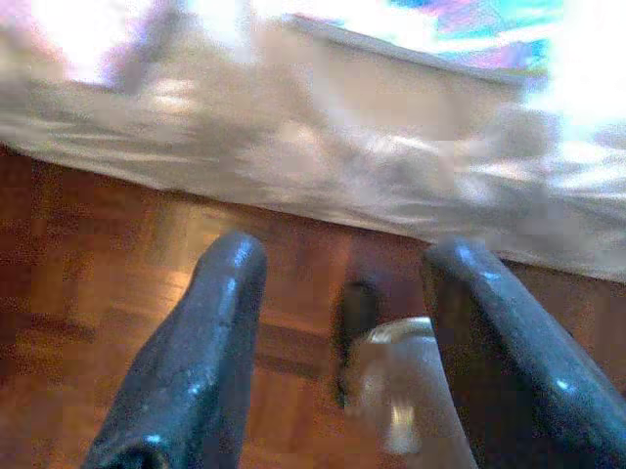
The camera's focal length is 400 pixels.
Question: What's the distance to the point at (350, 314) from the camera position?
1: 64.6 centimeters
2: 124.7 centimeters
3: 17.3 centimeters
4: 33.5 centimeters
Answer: 1

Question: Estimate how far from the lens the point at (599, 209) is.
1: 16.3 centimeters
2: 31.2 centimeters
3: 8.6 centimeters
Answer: 2

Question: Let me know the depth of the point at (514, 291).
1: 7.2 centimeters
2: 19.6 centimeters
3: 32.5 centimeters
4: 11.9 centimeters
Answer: 1

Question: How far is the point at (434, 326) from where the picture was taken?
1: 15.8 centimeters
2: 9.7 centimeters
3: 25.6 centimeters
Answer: 2

